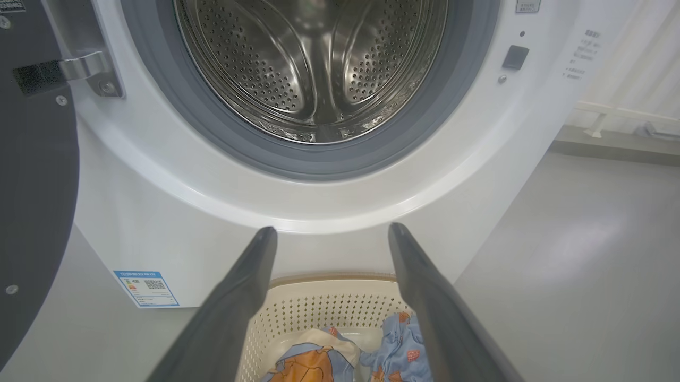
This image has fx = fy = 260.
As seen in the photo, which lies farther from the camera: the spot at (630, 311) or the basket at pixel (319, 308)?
spot at (630, 311)

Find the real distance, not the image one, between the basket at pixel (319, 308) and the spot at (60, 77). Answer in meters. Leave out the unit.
0.42

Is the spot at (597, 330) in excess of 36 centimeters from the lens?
yes

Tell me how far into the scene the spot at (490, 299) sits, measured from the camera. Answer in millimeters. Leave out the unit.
596

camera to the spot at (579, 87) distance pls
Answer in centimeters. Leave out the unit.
28

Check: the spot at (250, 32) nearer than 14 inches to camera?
no

